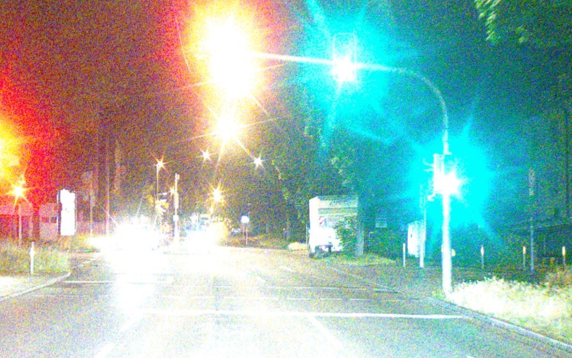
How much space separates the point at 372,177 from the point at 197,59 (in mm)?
19365

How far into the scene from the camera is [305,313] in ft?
55.3

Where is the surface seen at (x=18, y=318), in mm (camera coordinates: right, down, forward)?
(-4483, 2212, 15378)

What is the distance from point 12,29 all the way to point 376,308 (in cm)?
1592

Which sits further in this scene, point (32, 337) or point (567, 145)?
point (567, 145)

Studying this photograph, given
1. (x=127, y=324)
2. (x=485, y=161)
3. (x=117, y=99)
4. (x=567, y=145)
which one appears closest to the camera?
(x=127, y=324)

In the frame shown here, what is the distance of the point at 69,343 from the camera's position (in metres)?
12.1

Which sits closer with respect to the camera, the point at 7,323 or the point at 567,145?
the point at 7,323

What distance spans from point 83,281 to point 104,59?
10.1 metres

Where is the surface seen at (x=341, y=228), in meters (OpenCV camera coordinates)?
(2.53, 2.15, 43.01)

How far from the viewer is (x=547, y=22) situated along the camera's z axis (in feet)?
45.7

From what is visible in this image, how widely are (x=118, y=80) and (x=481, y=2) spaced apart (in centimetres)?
1994

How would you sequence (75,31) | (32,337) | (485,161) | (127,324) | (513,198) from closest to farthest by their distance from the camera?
(32,337)
(127,324)
(75,31)
(513,198)
(485,161)

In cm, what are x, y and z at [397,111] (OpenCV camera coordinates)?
(474, -270, 4029)

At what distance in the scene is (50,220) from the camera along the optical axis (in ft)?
251

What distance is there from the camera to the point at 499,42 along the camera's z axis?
1405 centimetres

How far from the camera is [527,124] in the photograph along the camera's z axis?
5780 cm

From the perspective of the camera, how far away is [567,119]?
50.9m

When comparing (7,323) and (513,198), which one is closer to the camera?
(7,323)

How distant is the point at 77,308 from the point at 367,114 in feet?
77.0

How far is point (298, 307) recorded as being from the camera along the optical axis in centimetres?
1815

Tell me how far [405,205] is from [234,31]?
56.0 m

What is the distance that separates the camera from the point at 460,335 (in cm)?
1393
